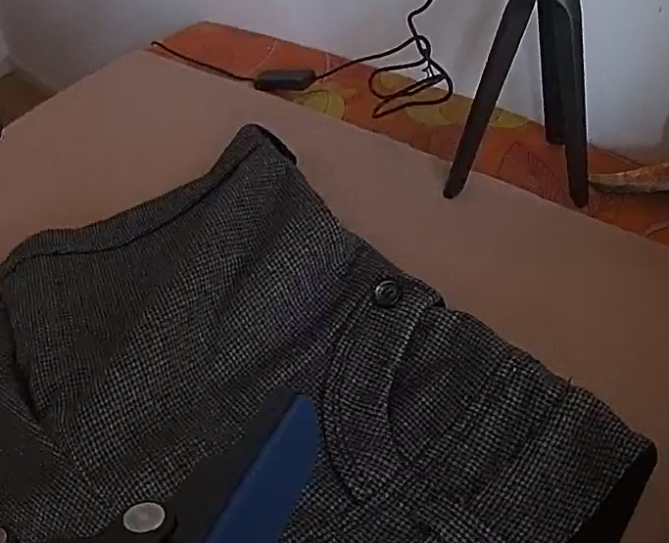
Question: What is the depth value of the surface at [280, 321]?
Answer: 33.7 centimeters

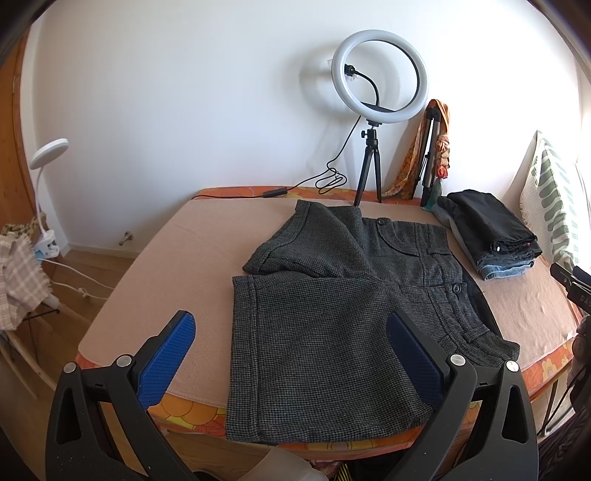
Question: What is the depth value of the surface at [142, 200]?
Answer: 72.0 centimeters

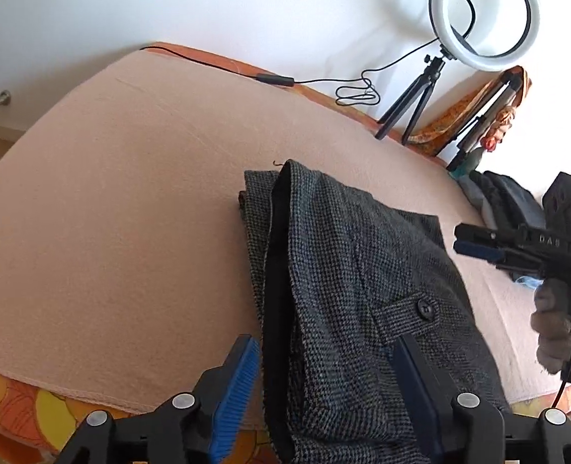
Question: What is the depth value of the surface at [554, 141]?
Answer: 61.1 centimeters

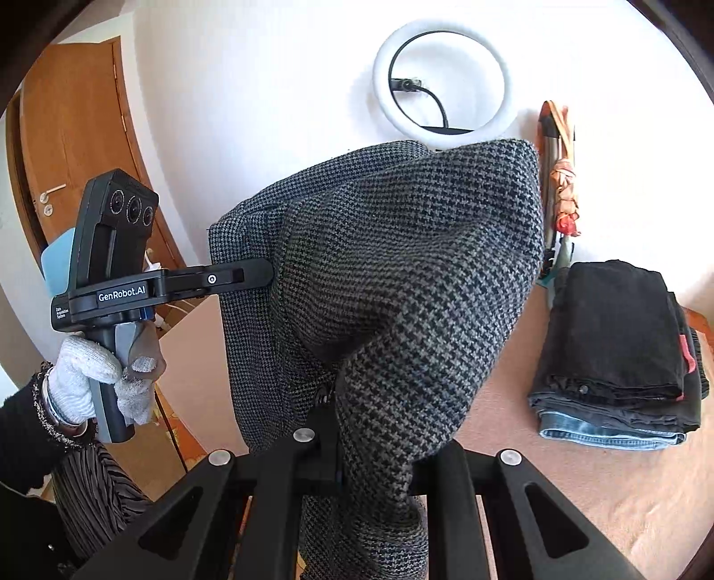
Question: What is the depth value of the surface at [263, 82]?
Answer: 57.4 centimeters

